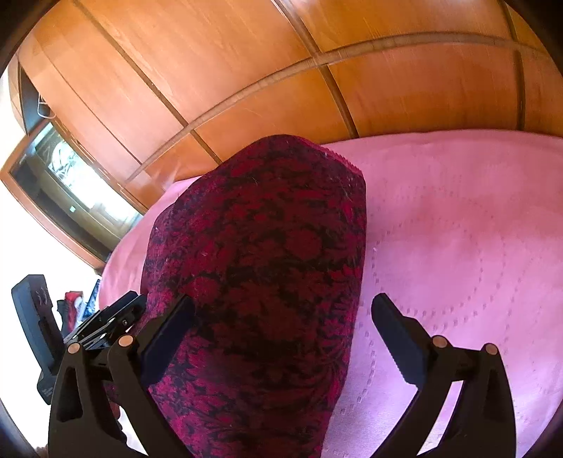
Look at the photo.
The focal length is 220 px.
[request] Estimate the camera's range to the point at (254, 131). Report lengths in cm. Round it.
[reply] Roughly 44 cm from the viewpoint.
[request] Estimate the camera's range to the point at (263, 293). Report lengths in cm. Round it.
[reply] Roughly 11 cm from the viewpoint.
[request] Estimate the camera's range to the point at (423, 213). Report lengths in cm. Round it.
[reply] Roughly 18 cm from the viewpoint.
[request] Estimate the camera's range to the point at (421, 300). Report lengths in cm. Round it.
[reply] Roughly 14 cm from the viewpoint.
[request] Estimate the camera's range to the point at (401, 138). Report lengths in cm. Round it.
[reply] Roughly 27 cm from the viewpoint.
